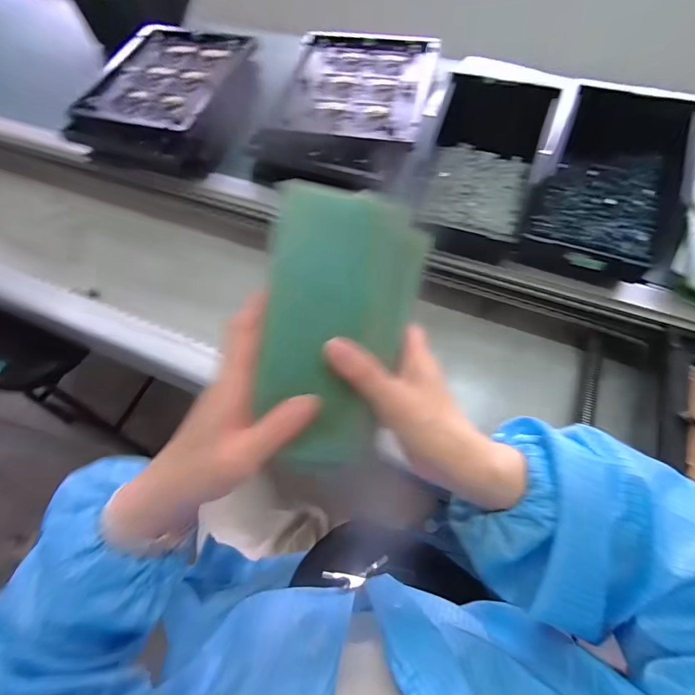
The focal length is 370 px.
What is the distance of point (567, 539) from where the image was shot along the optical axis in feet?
0.719

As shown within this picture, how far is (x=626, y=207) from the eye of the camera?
477mm

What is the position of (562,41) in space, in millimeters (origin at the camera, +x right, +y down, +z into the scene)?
(499, -712, 857)

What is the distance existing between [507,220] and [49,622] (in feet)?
2.033

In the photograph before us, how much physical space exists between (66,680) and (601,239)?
0.658 metres

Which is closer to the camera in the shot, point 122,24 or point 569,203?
point 569,203

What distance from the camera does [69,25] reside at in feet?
3.149

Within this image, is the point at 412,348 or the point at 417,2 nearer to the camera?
the point at 412,348

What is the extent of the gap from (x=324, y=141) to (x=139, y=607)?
58.0 centimetres

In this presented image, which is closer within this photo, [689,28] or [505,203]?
[505,203]

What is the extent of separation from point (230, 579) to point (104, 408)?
1029 millimetres

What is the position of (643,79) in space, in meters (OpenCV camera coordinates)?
(0.624, -0.564, 0.777)

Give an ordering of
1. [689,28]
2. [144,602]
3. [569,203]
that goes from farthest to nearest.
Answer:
[689,28], [569,203], [144,602]

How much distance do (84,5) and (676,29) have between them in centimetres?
117.3

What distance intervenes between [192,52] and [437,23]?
0.654m

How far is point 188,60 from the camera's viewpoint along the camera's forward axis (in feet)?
2.192

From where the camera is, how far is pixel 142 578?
0.242 metres

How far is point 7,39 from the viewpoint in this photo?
36.68 inches

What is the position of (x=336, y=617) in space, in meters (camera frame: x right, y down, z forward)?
(-0.008, 0.201, 0.275)

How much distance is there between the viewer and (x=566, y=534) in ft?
0.717

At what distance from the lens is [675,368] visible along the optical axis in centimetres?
42.7

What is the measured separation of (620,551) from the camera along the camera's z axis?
223mm

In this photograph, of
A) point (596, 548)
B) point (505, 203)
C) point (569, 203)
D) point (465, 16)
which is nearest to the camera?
point (596, 548)
